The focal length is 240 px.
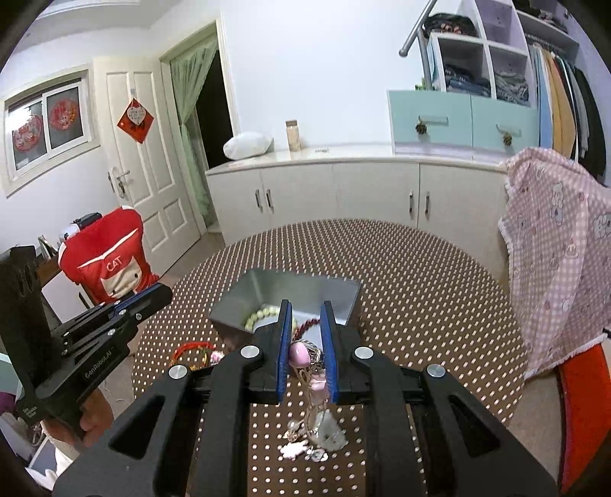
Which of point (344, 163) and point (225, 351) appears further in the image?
point (344, 163)

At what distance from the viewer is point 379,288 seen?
1.058 feet

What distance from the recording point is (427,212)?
2.931 feet

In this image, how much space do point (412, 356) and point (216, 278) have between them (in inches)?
13.29

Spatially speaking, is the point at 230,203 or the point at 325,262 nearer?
the point at 325,262

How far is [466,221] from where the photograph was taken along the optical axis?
0.831 meters

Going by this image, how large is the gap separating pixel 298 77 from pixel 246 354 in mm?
1556

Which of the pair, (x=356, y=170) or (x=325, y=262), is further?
(x=356, y=170)

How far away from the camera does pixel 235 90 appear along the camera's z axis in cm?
136.9

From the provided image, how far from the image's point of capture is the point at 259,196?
1188 mm

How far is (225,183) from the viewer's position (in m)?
1.227

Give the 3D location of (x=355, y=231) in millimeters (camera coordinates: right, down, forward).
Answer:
(104, -38, 479)

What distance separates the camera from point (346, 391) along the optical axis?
0.061 meters

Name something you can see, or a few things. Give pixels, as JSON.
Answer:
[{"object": "pink-beaded necklace", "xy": [300, 354]}, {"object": "pink charm string", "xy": [317, 382]}, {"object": "red cord bracelet", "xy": [191, 350]}]

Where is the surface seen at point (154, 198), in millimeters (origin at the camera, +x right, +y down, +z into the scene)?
(-1281, -431, 1684)

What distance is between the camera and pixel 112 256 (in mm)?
748

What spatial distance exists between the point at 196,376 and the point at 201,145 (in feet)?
8.867

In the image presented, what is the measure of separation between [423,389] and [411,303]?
0.821 feet
